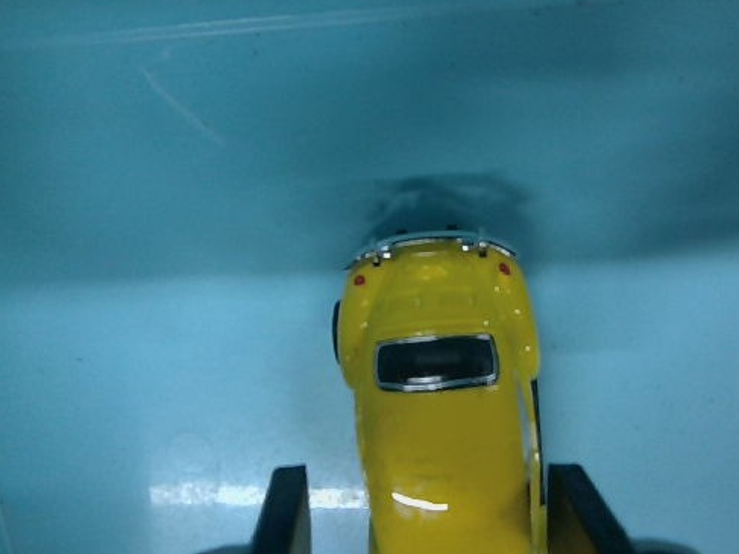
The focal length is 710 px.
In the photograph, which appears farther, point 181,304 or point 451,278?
point 181,304

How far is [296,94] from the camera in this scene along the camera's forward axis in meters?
0.168

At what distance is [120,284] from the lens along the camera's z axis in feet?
0.617

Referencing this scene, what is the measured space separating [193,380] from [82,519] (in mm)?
60

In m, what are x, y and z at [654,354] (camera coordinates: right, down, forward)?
(0.072, 0.020, 0.179)

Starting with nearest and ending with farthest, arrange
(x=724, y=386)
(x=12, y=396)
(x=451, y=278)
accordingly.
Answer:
(x=451, y=278)
(x=724, y=386)
(x=12, y=396)

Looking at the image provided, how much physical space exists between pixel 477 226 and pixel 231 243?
63 mm

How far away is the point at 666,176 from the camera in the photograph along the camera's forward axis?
0.165 metres

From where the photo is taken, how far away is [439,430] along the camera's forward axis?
0.152 metres

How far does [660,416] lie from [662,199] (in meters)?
0.058

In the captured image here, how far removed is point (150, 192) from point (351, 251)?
0.053m

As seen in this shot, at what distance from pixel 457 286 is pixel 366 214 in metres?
0.033

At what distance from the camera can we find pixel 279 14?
16.4 cm

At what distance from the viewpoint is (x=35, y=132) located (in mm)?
177

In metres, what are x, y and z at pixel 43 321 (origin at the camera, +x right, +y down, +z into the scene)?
(-0.089, 0.012, 0.194)

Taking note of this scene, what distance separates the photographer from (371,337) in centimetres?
15.6

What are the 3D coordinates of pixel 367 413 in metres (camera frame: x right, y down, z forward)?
(0.000, 0.030, 0.155)

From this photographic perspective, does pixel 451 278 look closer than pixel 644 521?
Yes

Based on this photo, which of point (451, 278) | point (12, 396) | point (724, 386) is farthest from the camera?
point (12, 396)

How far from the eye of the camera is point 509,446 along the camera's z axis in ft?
0.501

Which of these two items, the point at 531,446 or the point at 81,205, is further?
the point at 81,205

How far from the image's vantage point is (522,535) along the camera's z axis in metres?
0.159

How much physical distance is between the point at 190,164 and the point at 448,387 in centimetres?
8.4
